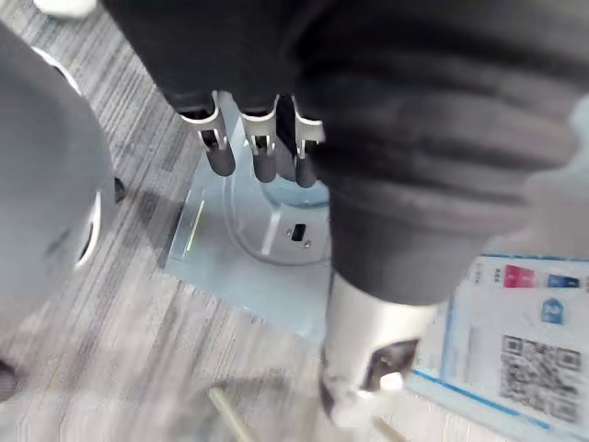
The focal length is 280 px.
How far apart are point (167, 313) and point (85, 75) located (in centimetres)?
47.2

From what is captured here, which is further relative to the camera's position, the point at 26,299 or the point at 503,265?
the point at 26,299

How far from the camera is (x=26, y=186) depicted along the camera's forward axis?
0.152 metres

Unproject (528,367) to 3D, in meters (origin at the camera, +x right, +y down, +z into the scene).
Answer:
(0.070, 0.042, 0.084)

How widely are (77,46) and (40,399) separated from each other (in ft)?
2.028

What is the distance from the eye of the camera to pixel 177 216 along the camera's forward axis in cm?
58.2

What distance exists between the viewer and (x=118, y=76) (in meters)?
0.525

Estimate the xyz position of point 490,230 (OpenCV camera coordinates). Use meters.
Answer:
(0.037, 0.000, 0.054)

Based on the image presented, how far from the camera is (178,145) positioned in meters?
0.585

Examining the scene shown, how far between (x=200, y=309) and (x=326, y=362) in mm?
590

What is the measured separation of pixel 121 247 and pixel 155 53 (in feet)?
1.832

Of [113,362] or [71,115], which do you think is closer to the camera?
[71,115]

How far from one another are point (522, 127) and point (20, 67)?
0.227 m

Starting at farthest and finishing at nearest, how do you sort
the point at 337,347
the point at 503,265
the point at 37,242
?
the point at 37,242 → the point at 503,265 → the point at 337,347

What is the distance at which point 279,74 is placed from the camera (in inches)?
2.60

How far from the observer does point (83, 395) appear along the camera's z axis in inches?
19.63

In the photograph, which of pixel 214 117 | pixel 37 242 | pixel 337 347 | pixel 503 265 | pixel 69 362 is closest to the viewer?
pixel 337 347

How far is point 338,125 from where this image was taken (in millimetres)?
54

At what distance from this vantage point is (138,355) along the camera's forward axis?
54.7 centimetres

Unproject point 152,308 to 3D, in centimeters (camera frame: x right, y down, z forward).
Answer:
(-30.1, 15.8, 56.1)

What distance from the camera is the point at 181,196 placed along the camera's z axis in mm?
589

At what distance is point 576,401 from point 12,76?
10.53 inches

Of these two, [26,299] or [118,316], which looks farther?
[118,316]
